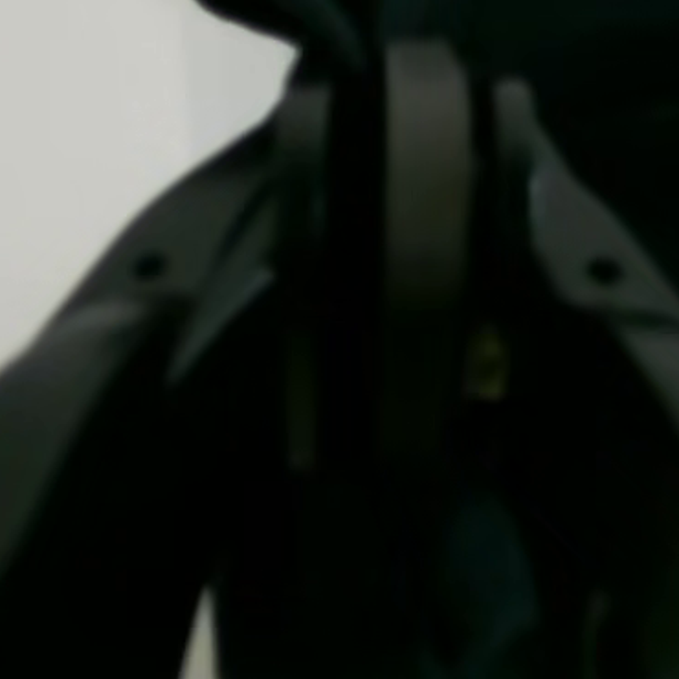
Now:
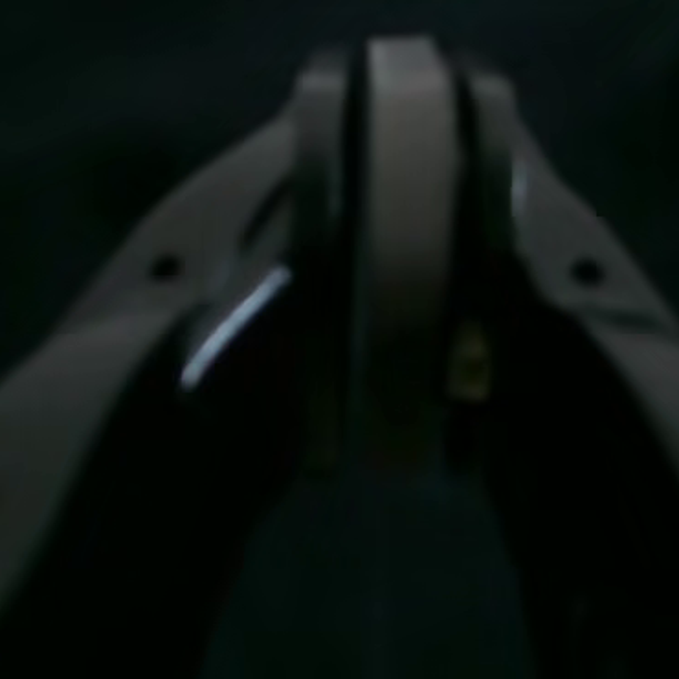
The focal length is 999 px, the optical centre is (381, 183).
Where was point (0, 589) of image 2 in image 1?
on the gripper
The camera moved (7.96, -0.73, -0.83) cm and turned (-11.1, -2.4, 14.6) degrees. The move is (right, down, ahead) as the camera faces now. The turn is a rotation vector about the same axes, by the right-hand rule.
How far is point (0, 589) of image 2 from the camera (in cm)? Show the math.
In image 1: it moves with the camera, so can't triangulate
Depth ≈ 5.6 cm
